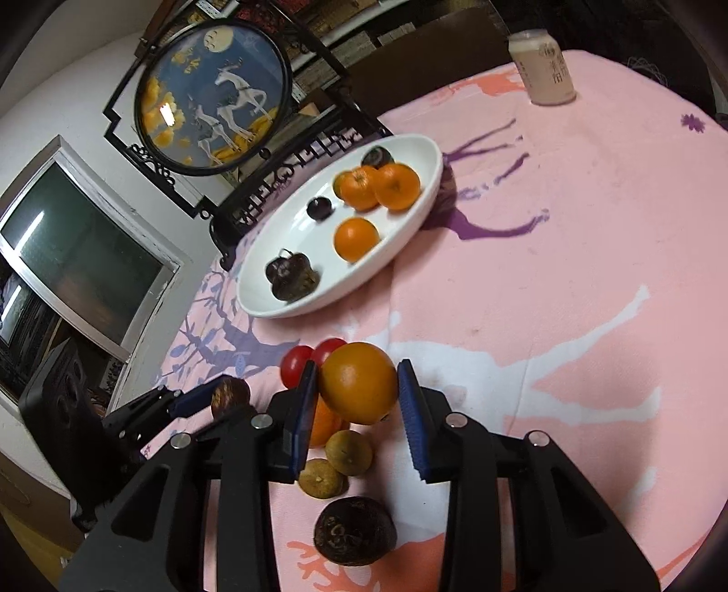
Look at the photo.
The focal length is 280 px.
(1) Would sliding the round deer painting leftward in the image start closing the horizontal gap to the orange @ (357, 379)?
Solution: no
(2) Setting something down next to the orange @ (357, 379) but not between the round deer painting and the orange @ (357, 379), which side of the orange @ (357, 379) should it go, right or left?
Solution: right
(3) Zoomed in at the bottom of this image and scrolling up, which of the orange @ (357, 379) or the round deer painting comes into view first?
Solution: the orange
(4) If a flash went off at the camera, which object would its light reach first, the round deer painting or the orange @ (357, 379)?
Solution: the orange
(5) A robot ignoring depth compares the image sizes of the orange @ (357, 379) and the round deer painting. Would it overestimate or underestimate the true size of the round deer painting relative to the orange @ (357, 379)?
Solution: underestimate
